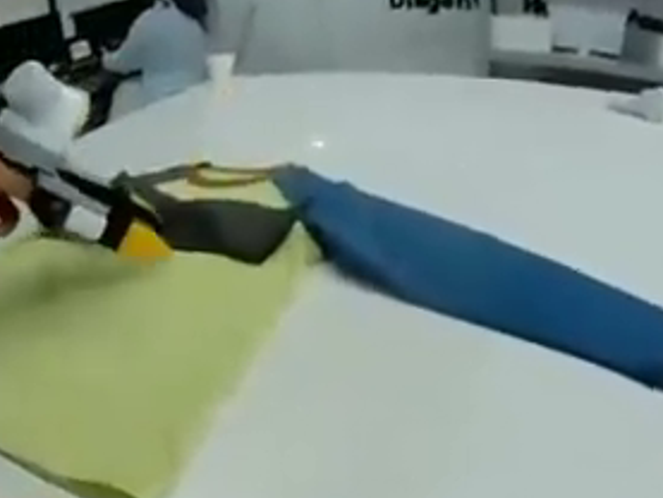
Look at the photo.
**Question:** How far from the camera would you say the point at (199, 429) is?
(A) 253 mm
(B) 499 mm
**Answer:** (A) 253 mm

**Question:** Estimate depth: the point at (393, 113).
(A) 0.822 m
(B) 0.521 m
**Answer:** (A) 0.822 m

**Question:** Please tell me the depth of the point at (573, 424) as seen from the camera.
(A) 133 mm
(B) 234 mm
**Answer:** (B) 234 mm

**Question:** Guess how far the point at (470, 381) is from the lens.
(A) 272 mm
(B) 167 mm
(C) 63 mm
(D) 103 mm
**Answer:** (A) 272 mm

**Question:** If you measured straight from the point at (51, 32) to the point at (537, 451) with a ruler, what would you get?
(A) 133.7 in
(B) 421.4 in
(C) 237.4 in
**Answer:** (A) 133.7 in

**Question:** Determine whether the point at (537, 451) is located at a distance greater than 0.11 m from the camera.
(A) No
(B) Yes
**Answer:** (B) Yes

